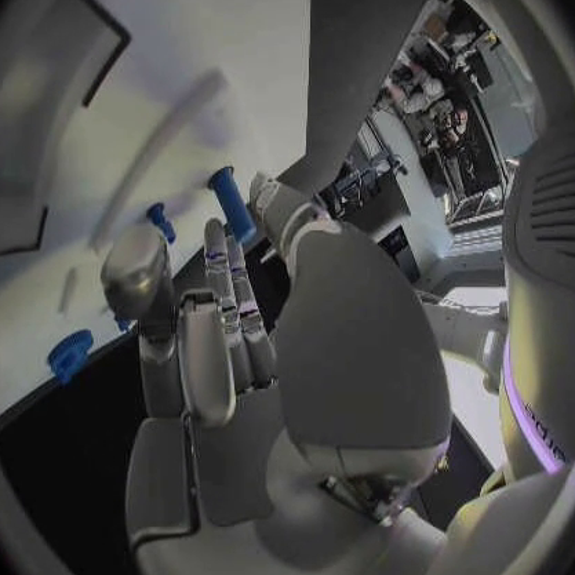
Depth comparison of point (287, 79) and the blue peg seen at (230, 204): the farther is the blue peg seen at (230, 204).
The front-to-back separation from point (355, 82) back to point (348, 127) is 9.4cm.
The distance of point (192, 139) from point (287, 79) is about 6.3cm.
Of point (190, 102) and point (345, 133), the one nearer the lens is point (190, 102).
